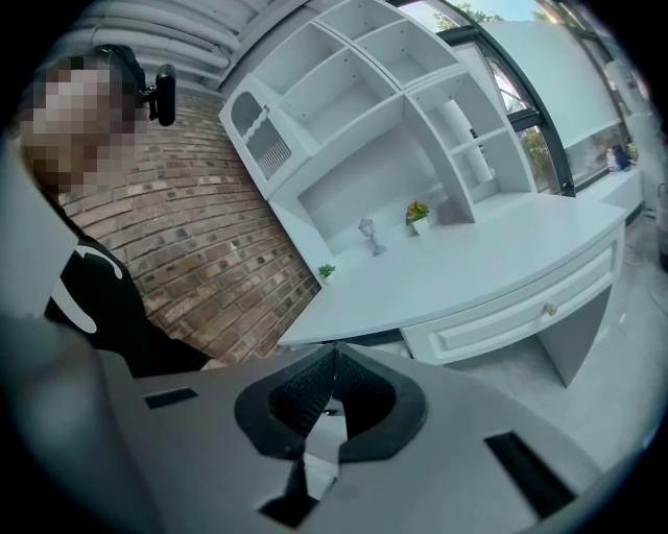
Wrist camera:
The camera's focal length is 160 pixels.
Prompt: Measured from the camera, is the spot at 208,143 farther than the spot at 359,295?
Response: Yes

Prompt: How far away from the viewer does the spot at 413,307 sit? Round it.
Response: I'd say 12 inches.

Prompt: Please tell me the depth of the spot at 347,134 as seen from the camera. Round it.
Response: Roughly 20 inches from the viewpoint.

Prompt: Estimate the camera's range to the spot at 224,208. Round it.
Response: It's about 25 inches away.

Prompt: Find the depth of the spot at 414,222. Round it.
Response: 26 inches.

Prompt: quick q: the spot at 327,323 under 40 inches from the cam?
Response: Yes

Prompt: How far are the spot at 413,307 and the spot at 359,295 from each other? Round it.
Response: About 8 inches apart.

